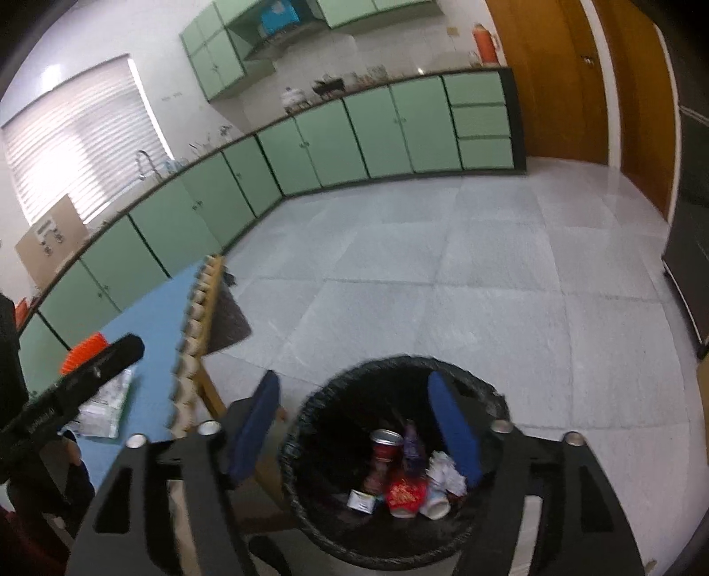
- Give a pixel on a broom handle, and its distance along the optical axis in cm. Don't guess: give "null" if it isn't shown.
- null
- Where in the image do you see a can, and how far from the camera (in cm)? Don't guess: give "null" if it isn't shown.
- 383,448, 45.1 cm
- I want to know how far pixel 413,350 is from the bin at pixel 301,426. (in cm)
Don't guess: give "null" if it isn't shown.
- 48.3 cm
- Pixel 138,378 nearer to the lens than pixel 352,373? Return a boolean.
- True
- Of the table at pixel 151,318 and pixel 323,218, which sits deeper in the scene? Don't guess: give "null" if it isn't shown.
- Pixel 323,218
